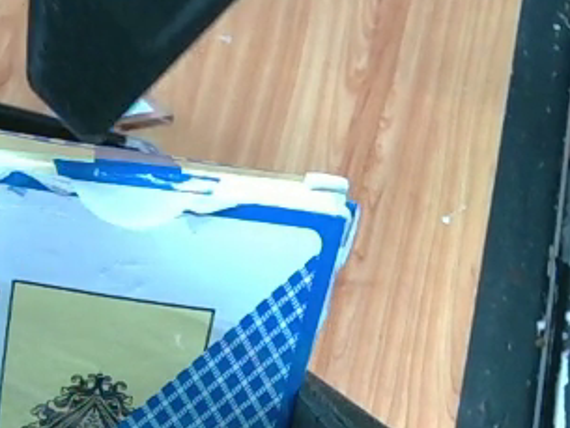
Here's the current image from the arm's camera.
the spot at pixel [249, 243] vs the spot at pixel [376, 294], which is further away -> The spot at pixel [376, 294].
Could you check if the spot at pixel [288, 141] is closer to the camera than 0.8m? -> Yes.
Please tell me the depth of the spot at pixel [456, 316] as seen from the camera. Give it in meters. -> ~0.382m.
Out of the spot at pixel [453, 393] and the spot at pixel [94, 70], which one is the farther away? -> The spot at pixel [453, 393].
